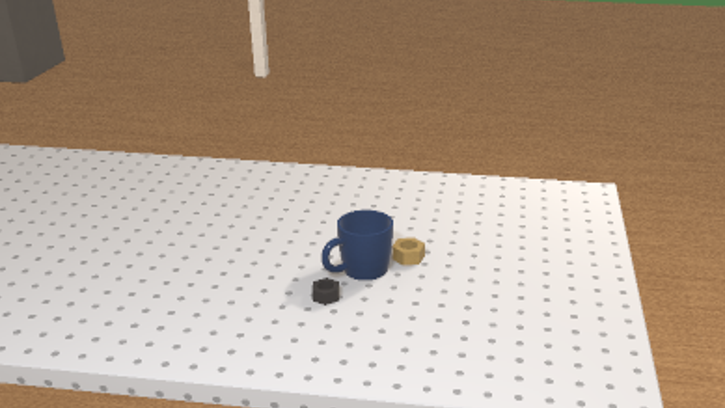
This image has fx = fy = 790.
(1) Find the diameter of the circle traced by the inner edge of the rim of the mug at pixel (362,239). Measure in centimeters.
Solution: 6.4 cm
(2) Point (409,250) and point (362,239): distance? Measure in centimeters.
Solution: 8.8 cm
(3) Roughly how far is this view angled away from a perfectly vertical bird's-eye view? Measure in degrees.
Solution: 64°
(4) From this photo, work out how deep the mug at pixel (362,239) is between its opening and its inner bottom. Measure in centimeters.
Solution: 6.7 cm
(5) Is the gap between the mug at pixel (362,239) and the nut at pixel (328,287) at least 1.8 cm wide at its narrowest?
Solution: no
